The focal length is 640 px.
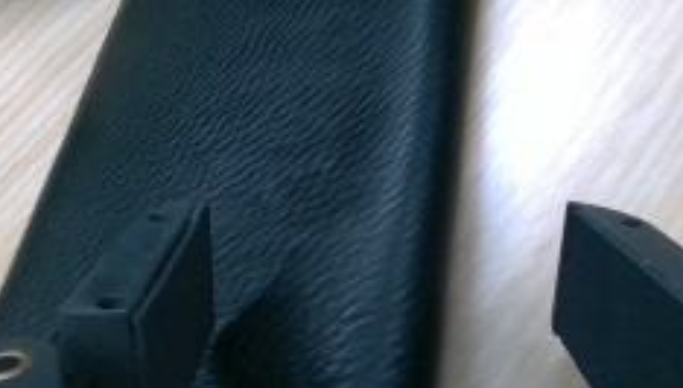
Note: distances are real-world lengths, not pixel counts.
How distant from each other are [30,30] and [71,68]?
2.9cm

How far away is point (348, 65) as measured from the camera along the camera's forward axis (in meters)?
0.144

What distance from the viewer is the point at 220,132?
0.138 meters

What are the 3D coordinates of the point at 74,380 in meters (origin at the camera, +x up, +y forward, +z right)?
(-0.020, 0.067, -0.029)

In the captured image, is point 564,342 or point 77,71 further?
point 77,71

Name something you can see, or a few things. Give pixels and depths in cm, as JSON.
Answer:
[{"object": "black wallet", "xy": [290, 138], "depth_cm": 13.9}]

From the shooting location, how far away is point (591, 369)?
0.086 m

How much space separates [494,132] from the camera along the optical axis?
140mm

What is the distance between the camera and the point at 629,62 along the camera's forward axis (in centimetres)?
14.0

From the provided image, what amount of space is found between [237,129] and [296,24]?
0.033 meters

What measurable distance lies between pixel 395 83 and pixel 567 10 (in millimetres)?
47

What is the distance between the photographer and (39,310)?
12.4 cm

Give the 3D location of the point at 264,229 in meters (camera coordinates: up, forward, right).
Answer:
(-0.007, 0.124, -0.015)

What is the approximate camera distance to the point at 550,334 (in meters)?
0.115

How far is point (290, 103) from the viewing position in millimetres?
143

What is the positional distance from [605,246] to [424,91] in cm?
6.3

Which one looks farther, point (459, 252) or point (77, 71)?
point (77, 71)

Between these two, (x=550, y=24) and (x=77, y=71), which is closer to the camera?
(x=550, y=24)
